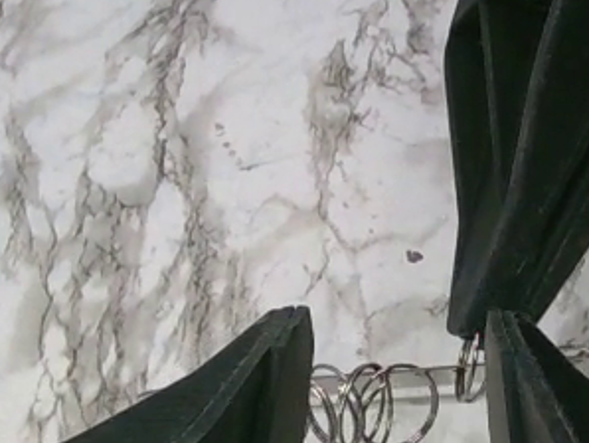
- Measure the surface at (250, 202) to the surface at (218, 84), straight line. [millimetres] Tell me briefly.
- 98 mm or so.
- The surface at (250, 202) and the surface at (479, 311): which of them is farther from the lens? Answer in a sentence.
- The surface at (250, 202) is further away.
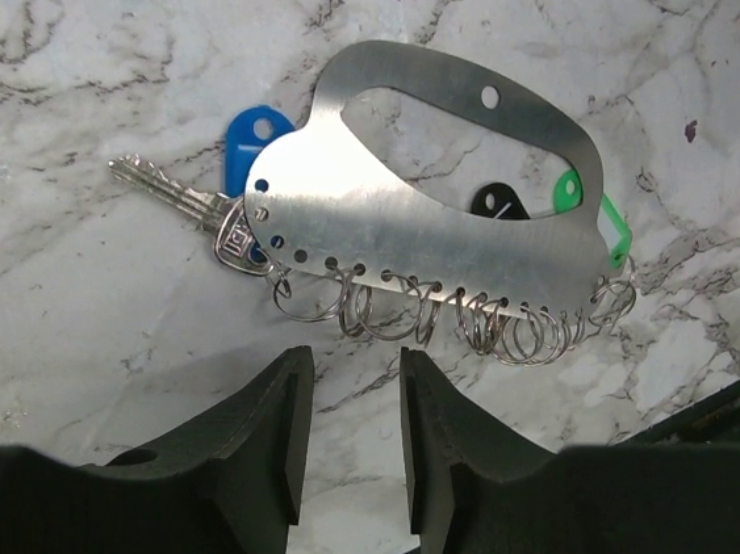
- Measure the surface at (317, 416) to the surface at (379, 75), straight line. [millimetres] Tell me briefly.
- 117 mm or so.
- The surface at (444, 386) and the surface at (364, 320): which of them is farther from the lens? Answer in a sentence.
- The surface at (364, 320) is further away.
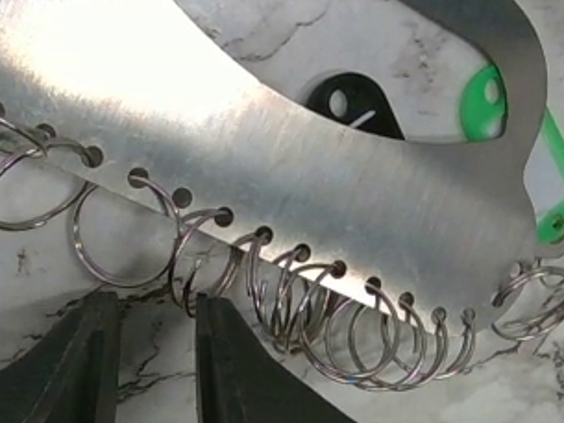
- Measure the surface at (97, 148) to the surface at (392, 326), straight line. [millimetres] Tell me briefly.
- 84 mm or so.
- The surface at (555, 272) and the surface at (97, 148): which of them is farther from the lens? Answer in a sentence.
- The surface at (555, 272) is further away.
